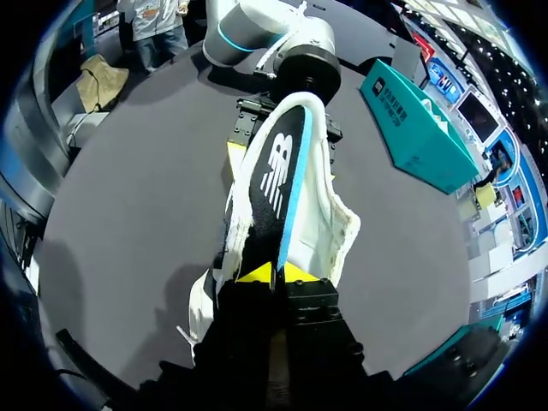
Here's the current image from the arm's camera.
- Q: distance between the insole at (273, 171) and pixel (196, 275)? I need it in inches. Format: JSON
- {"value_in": 5.1}
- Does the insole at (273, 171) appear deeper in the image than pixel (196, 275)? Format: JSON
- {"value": false}
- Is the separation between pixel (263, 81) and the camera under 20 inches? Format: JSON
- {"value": true}
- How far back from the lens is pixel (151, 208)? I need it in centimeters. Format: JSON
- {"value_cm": 17.4}
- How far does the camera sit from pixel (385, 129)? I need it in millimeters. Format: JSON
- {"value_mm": 367}
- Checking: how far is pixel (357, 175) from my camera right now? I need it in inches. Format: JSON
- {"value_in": 11.0}
